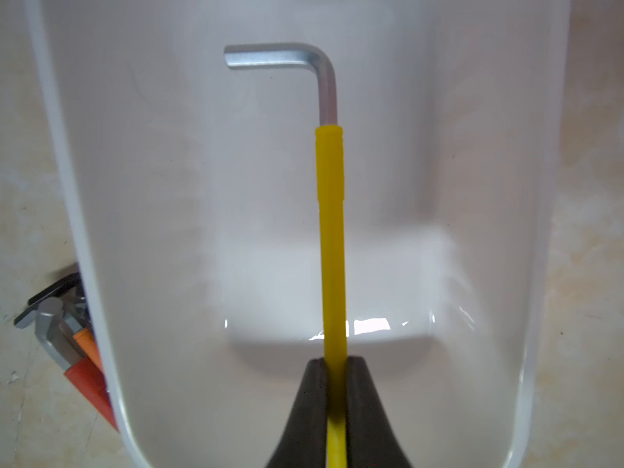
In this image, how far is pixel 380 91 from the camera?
138mm

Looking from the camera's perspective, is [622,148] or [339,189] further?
[622,148]

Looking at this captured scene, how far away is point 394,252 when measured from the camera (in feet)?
0.502

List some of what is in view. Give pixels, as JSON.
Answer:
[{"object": "hex key", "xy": [330, 203]}, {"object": "white storage box", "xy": [119, 203]}]

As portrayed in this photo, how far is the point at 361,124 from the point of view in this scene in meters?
0.143

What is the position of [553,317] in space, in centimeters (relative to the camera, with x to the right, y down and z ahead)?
(14.8, 4.8, 15.0)

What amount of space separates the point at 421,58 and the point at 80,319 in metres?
0.259

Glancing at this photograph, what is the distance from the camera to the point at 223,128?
0.497ft

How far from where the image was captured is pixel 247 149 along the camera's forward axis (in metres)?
0.152

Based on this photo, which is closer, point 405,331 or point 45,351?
point 405,331

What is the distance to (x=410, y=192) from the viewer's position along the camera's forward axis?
145 mm

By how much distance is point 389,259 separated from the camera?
0.505ft

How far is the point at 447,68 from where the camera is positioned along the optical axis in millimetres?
130

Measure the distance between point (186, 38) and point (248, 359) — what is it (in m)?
0.178

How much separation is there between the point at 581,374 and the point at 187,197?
0.263 metres

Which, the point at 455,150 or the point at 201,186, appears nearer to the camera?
the point at 455,150

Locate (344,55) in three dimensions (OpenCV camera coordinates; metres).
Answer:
(0.018, -0.088, 0.137)
